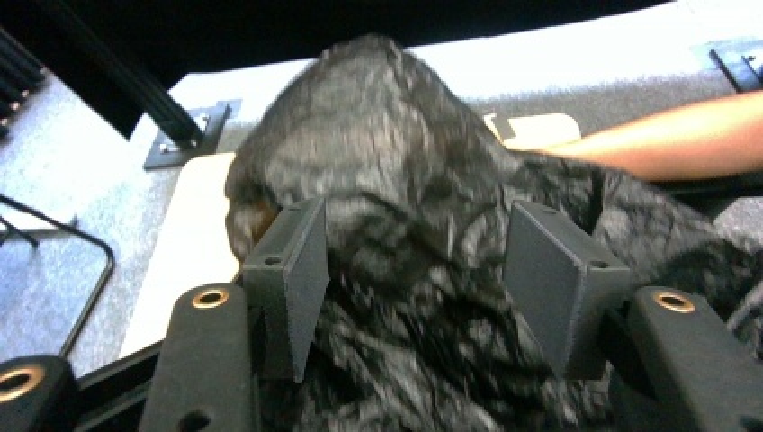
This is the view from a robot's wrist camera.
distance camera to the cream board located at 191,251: 54.3 centimeters
